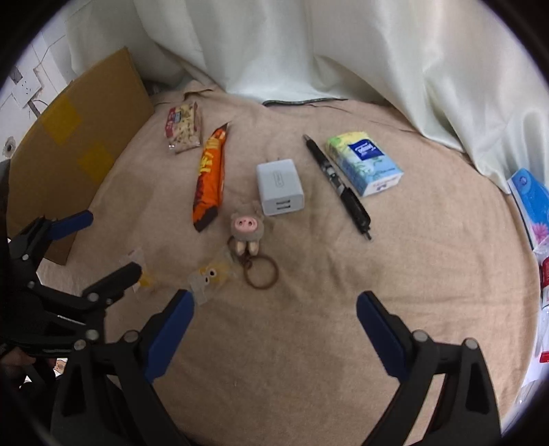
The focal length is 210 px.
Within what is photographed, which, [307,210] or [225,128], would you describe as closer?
[307,210]

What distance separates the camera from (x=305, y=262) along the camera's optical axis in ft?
0.562

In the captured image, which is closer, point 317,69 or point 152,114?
point 317,69

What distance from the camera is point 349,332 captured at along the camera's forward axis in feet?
0.473

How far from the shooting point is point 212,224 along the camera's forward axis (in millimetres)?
195

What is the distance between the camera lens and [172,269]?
0.591ft

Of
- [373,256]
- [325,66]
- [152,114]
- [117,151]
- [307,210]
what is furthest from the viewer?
[152,114]

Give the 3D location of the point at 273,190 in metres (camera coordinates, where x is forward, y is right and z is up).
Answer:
(0.177, -0.001, 0.036)

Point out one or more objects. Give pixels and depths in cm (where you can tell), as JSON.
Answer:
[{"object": "tissue pack", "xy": [364, 162], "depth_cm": 17.5}, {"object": "snack packet", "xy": [184, 128], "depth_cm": 21.9}, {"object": "orange bar", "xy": [209, 177], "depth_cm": 19.7}, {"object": "black pen", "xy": [338, 185], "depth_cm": 19.2}, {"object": "pig keychain", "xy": [248, 230], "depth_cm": 16.6}, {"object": "wall socket", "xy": [26, 87]}]

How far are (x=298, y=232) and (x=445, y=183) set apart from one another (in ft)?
0.657

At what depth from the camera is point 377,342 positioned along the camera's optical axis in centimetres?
7.9

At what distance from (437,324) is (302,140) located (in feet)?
0.797

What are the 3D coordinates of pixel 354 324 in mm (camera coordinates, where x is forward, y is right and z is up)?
(146, 63, -72)

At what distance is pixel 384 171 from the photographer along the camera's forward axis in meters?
0.169

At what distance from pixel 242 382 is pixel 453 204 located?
283 millimetres

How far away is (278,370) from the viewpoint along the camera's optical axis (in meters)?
0.137

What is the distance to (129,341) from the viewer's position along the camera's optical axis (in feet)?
0.192

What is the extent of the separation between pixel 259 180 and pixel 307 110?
0.157 metres
